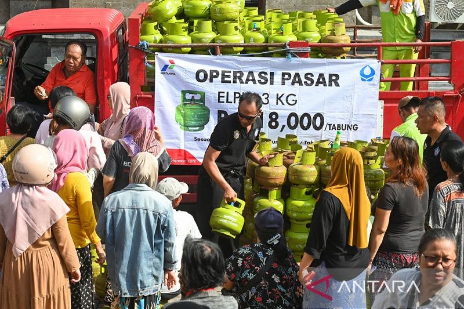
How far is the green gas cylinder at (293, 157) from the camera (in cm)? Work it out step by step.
Opposite edges: (302, 146), (284, 166)
Real size ≈ 25.7 cm
Size in pixels = √((302 − 284)² + (166 − 146)²) = 27 px
Focal length ≈ 690 px
Distance = focal length × real size ÷ size in pixels = 690 × 25.7 ÷ 27 = 656.8 cm
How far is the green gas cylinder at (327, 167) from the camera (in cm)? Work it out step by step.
Opposite edges: (331, 148), (323, 187)
Real size ≈ 37.3 cm
Size in pixels = √((331 − 323)² + (187 − 148)²) = 40 px
Distance = focal length × real size ÷ size in pixels = 690 × 37.3 ÷ 40 = 643.4 cm
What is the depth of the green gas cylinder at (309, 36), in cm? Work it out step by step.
Opposite edges: (304, 19), (314, 54)
Real size ≈ 40.6 cm
Size in pixels = √((314 − 304)² + (54 − 19)²) = 36 px
Distance = focal length × real size ÷ size in pixels = 690 × 40.6 ÷ 36 = 778.2 cm
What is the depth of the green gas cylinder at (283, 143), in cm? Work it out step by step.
Opposite edges: (275, 148), (290, 148)
Real size ≈ 16.4 cm
Size in pixels = 290 − 275 = 15 px
Distance = focal length × real size ÷ size in pixels = 690 × 16.4 ÷ 15 = 754.4 cm
